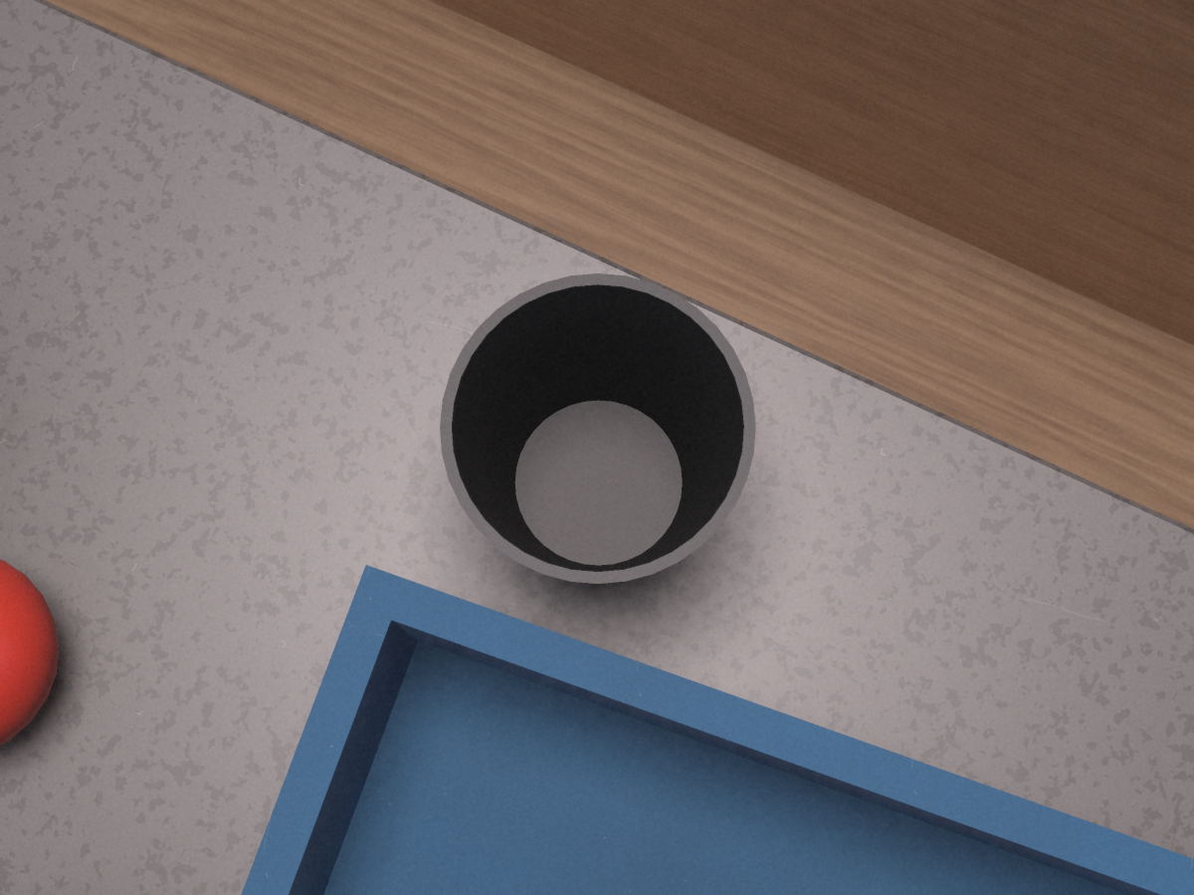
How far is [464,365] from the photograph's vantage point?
486 millimetres

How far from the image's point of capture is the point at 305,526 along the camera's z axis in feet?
1.88

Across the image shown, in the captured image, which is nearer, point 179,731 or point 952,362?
point 179,731

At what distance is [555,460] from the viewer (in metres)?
0.57

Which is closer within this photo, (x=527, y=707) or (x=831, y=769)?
(x=831, y=769)

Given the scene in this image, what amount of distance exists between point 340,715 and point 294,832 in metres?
0.03

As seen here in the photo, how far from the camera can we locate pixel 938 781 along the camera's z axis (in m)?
0.49

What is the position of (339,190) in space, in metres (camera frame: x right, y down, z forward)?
(-0.081, -0.081, 0.592)

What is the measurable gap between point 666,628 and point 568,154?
0.90 m

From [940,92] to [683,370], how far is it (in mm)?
718

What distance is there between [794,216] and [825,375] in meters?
0.85

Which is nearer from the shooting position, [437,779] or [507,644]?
[507,644]

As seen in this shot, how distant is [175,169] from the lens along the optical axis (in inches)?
23.38

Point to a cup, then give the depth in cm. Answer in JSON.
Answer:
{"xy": [597, 428], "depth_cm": 57.5}

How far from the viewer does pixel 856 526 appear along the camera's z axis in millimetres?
573

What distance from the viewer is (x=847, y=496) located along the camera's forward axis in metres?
0.57

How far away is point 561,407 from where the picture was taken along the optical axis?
574mm

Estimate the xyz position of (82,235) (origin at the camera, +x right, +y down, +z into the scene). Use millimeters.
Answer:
(-161, -66, 590)
